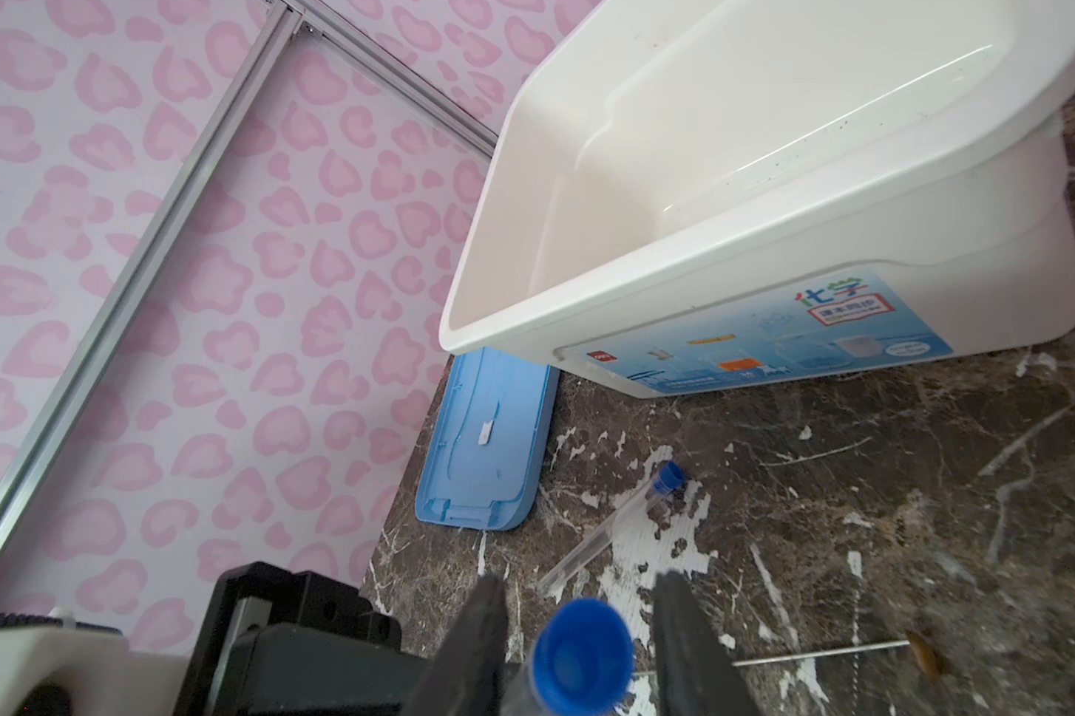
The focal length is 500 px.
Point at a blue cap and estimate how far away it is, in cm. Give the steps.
Location: (582, 663)
Edge pixels: (542, 632), (625, 691)
Size in pixels = √((625 - 542)² + (691 - 632)²) = 102 px
Physical size ≈ 1.5 cm
Distance = focal length · physical size / size in pixels = 500 · 1.5 / 102 = 7.4 cm
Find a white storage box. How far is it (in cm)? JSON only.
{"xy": [774, 193], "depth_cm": 14.9}
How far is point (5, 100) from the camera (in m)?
0.561
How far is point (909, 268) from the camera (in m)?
0.179
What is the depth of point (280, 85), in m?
0.716
